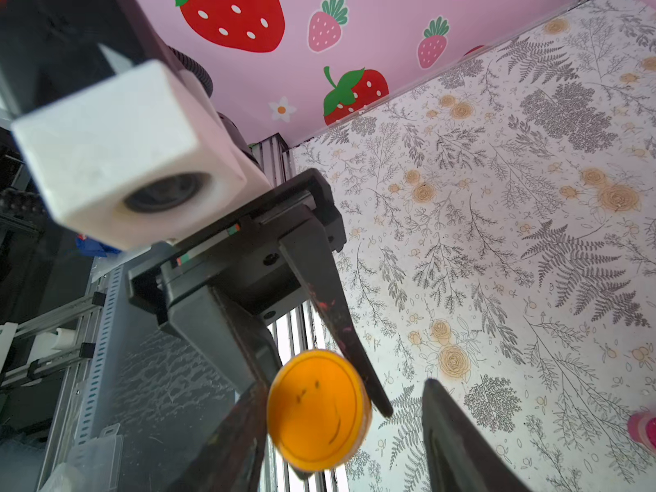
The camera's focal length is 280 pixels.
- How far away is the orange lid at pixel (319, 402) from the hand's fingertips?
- ~14mm
